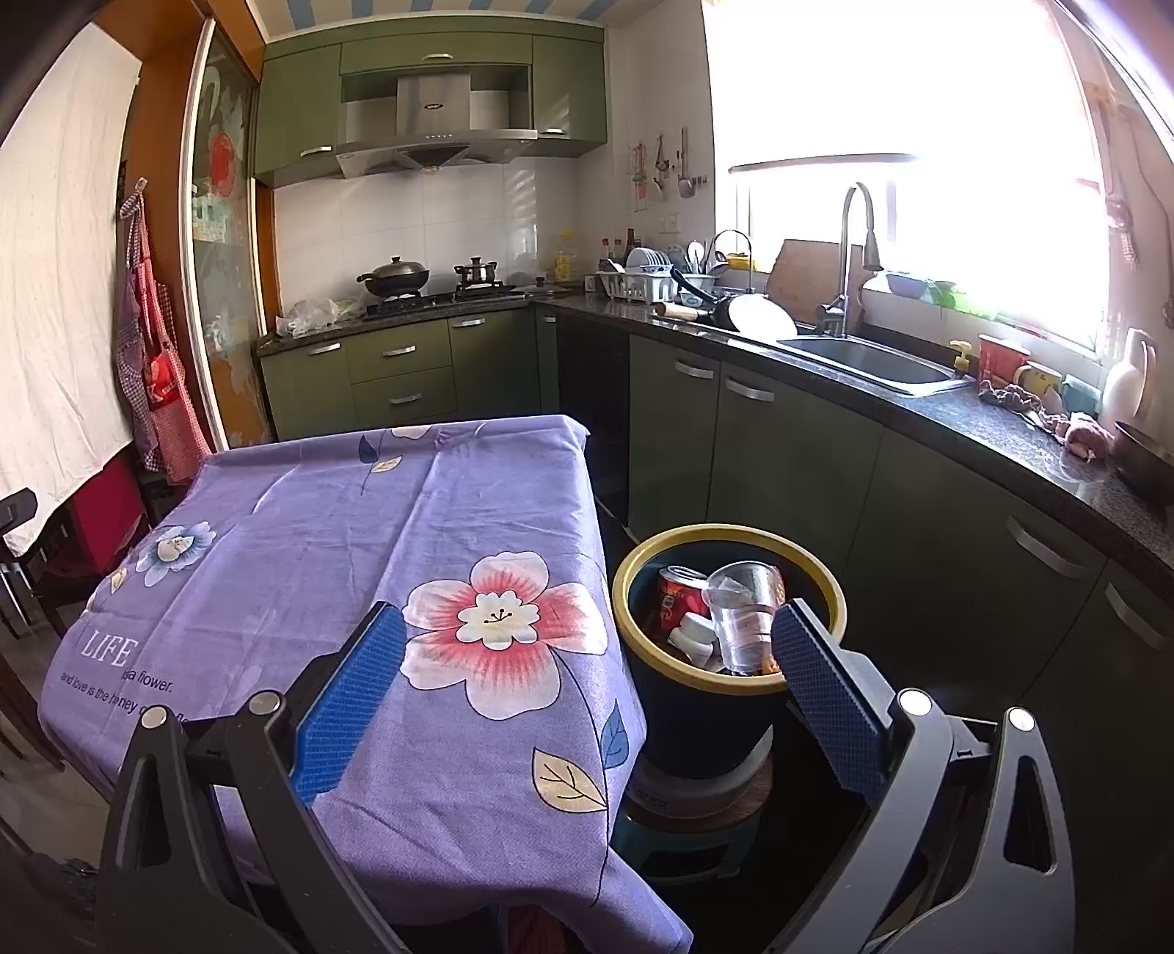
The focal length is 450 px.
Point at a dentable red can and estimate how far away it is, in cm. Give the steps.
Pixel: (679, 599)
Edge pixels: (658, 602), (705, 602)
Apparent span = 705 − 658 = 47 px
Physical span ≈ 4.9 cm
Distance from the camera = focal length × physical span / apparent span = 450 × 4.9 / 47 = 46.9 cm
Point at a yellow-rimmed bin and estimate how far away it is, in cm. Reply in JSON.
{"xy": [734, 698], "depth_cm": 32.5}
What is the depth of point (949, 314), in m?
0.77
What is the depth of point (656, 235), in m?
1.82
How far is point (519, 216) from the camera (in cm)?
218.2
